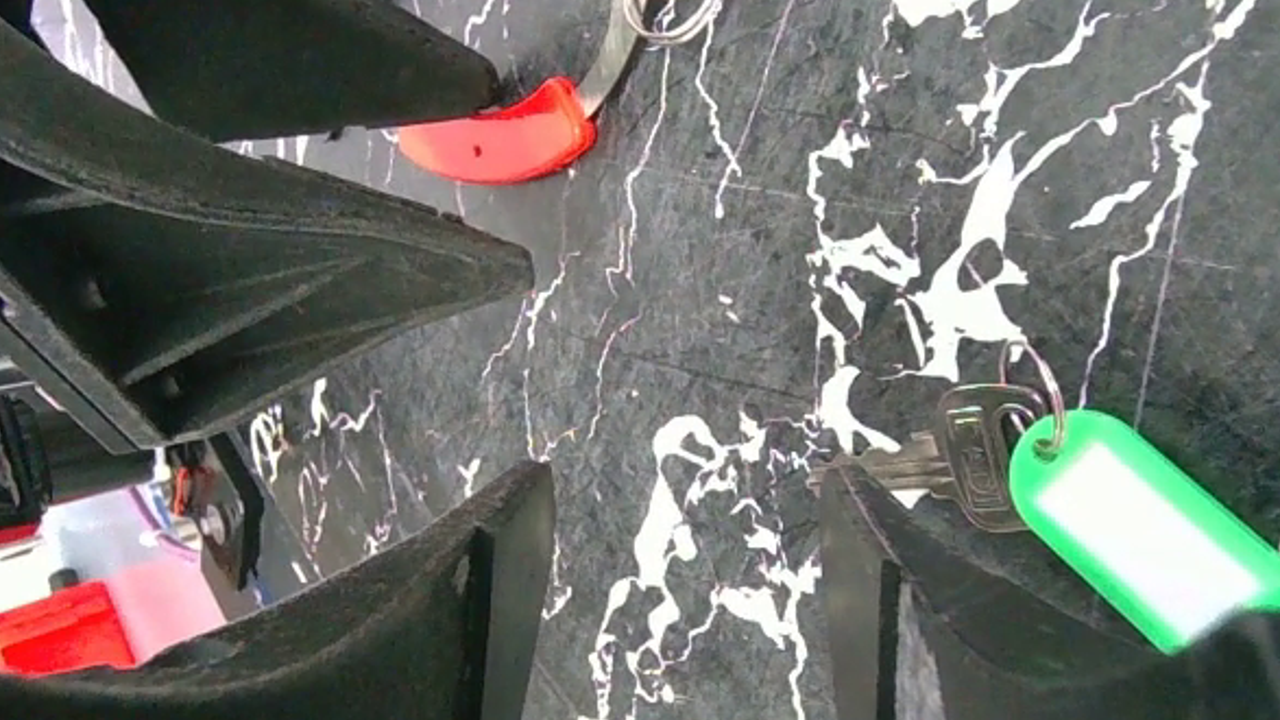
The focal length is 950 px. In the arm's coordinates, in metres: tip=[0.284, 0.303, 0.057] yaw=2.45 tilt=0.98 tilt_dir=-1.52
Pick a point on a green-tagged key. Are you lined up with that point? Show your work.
Green-tagged key: at (1113, 524)
Where the gripper would land if lowered vertically: (839, 430)
Offset right in the image: about 0.054 m
Offset up in the image: about -0.003 m
Image right, in the arm's axes = (cos(yaw), sin(yaw)) = (cos(2.45), sin(2.45)) = (-0.770, 0.638)
Image up, in the arm's axes = (-sin(yaw), cos(yaw)) = (-0.638, -0.770)
Move = offset right * image right + offset up * image up = 0.054 * (-0.770, 0.638) + (-0.003) * (-0.638, -0.770) = (-0.040, 0.037) m
New position = tip + move = (0.284, 0.303) + (-0.040, 0.037) = (0.244, 0.340) m
Distance to move = sqrt((-0.040)^2 + 0.037^2) = 0.054 m
Lined up (within 0.02 m)? 0.054 >= 0.02, so no
